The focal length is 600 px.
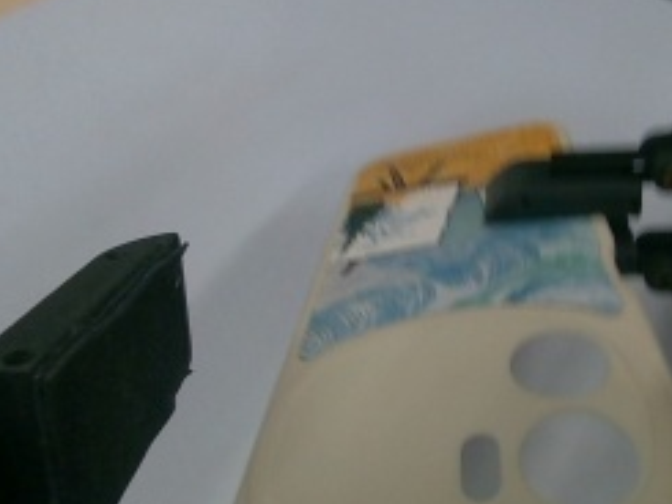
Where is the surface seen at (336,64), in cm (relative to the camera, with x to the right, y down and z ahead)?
(0.0, -11.4, 35.6)

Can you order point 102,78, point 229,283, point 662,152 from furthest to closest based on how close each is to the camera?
1. point 102,78
2. point 229,283
3. point 662,152

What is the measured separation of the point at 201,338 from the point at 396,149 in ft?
0.473

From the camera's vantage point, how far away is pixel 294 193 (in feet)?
0.984

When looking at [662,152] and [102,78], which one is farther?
[102,78]

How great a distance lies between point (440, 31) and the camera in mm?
381

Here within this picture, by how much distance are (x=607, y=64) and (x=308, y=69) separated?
0.198 meters

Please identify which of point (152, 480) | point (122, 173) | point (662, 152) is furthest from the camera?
point (122, 173)

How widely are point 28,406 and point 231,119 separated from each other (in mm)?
279

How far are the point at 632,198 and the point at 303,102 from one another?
0.222 m

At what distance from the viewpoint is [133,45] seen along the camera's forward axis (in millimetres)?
353

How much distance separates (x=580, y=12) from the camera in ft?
1.331

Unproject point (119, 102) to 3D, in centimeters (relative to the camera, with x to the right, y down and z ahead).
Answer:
(-11.6, -8.1, 32.6)

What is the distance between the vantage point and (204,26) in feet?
1.205

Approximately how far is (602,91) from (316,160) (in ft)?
0.626

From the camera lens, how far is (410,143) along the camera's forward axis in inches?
12.75

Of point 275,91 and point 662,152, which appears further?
point 275,91

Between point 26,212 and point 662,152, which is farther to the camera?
point 26,212

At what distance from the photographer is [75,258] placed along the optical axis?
0.272 meters

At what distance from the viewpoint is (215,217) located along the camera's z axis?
289 millimetres

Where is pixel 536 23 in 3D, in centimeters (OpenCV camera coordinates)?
(13.8, -15.8, 39.4)

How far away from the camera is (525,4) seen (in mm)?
406

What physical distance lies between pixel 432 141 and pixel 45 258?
0.199 metres
